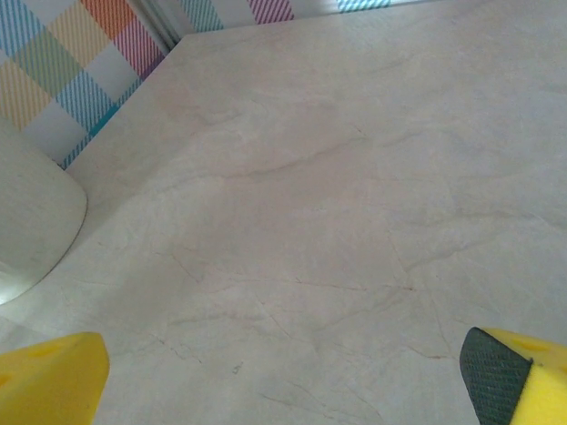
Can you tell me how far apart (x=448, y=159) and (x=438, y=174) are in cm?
1.9

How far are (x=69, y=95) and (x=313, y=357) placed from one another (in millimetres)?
683

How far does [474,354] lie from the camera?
0.088m

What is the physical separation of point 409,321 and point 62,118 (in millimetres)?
711

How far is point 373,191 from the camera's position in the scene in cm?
35.5

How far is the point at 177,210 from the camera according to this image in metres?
0.451

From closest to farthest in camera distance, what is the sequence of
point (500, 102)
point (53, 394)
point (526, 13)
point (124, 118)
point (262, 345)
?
point (53, 394) → point (262, 345) → point (500, 102) → point (526, 13) → point (124, 118)

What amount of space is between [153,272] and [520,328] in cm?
34.9

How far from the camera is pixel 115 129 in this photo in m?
0.652

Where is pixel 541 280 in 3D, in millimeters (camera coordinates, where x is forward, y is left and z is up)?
(255, -184, -49)

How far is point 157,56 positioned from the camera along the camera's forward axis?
32.39 inches

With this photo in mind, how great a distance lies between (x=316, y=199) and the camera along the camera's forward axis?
376 millimetres

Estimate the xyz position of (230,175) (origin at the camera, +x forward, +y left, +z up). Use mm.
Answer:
(452, 67, 47)

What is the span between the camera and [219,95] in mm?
579

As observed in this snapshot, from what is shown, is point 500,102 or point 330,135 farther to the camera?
point 330,135

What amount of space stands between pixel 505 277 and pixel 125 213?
44.7cm

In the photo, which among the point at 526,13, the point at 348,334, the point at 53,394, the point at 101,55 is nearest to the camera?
the point at 53,394

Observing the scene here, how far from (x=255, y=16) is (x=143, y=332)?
59.3cm

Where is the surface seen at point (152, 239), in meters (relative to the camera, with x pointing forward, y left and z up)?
(0.437, 0.161, -0.034)

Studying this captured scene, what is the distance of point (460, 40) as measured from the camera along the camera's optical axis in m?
0.434

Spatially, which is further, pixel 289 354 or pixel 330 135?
pixel 330 135

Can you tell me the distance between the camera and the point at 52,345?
0.081 metres
